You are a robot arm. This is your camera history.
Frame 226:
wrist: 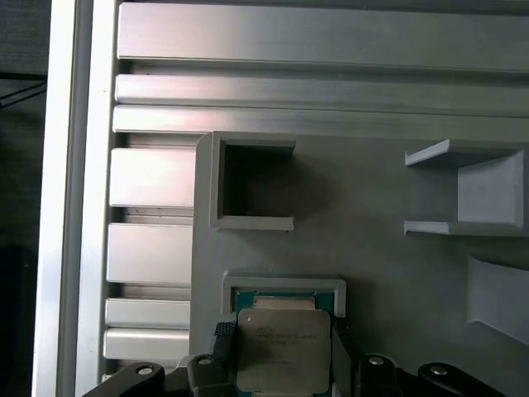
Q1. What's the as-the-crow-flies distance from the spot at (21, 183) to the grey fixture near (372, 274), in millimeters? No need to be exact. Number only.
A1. 1198

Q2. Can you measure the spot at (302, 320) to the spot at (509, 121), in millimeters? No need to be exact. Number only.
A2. 154

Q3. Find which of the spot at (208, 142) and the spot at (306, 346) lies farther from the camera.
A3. spot at (208, 142)

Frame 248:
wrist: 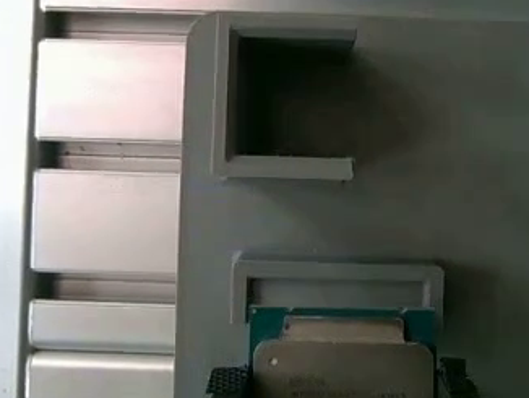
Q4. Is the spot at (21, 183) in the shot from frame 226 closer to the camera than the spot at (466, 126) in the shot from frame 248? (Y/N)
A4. N

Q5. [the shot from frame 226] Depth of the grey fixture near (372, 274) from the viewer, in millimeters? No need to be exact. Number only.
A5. 166

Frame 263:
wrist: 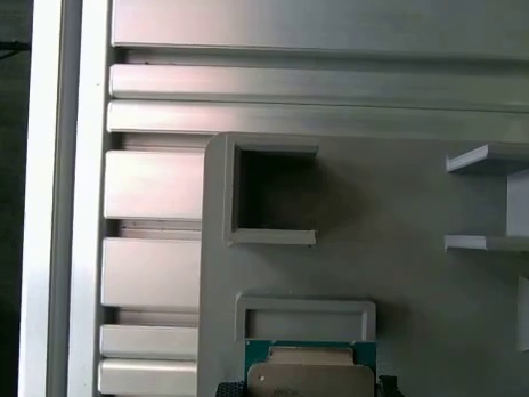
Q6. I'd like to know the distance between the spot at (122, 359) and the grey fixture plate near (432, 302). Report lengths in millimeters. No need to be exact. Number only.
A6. 143

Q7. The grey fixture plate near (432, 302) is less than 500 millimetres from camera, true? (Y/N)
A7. Y

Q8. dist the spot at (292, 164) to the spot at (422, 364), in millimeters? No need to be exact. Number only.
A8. 105

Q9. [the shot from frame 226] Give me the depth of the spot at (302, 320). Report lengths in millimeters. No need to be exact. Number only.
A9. 147

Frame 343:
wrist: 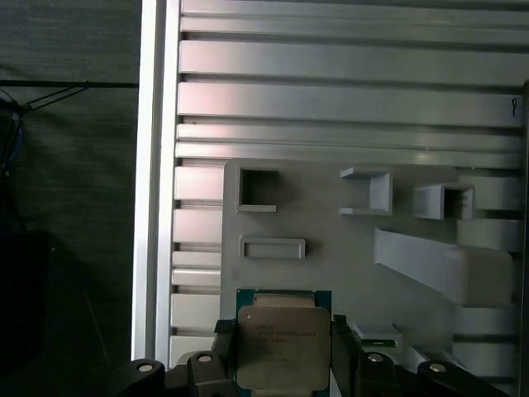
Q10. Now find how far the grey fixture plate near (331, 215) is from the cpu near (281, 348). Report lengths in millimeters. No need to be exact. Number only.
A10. 172

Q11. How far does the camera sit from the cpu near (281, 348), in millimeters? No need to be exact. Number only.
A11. 148

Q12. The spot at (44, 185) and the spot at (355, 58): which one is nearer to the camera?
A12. spot at (355, 58)

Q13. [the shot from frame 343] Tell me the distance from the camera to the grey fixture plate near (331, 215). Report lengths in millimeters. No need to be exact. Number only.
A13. 303

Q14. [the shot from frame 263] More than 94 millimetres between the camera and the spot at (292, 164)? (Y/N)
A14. Y

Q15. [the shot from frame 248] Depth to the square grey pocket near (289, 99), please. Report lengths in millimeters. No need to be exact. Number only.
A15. 188

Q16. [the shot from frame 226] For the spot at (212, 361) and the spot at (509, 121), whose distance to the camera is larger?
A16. spot at (509, 121)

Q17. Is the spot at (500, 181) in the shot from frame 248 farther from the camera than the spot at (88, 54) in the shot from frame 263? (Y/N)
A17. N

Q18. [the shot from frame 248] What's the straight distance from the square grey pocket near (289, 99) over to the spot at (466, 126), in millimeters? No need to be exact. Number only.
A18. 53

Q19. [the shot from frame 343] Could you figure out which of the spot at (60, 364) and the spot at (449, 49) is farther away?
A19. spot at (60, 364)

